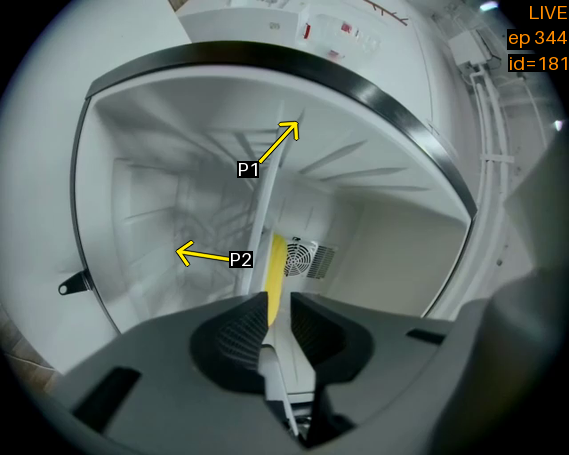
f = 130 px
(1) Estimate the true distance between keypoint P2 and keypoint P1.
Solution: 12.4 inches
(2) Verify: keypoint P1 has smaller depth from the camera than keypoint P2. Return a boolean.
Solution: True
